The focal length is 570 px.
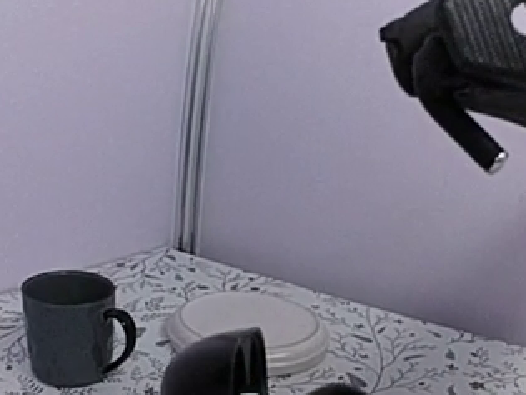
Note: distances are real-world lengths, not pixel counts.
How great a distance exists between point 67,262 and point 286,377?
1.289 ft

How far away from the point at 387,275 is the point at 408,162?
0.171 m

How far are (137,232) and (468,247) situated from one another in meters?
0.512

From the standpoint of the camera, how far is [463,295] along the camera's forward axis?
75.7cm

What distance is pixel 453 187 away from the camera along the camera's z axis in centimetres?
74.8

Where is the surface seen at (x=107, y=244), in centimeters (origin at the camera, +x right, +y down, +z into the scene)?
(-24.0, 7.0, 85.2)

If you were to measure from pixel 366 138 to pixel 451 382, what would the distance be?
37.8 centimetres

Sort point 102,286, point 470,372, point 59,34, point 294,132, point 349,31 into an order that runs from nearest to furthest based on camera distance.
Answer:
point 102,286 → point 470,372 → point 59,34 → point 349,31 → point 294,132

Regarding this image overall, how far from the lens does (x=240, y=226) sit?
94.9 cm

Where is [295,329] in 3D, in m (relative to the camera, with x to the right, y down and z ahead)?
(0.035, 0.146, 0.619)

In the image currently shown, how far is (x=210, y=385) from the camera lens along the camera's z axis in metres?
0.080

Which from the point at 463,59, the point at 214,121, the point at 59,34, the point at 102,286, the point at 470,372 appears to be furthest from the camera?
the point at 214,121

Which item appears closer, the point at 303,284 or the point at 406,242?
the point at 406,242

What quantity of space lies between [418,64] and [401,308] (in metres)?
0.746

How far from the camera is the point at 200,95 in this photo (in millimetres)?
944

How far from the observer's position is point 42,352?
48.4 centimetres

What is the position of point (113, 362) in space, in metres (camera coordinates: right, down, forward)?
(-0.141, 0.151, 0.503)

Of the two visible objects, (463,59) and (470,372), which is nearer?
(463,59)

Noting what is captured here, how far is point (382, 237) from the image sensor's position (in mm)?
814

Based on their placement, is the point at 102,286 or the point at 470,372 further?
the point at 470,372

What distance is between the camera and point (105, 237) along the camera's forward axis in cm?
84.6

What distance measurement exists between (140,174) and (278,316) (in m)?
0.368

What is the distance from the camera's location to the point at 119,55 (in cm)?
80.0
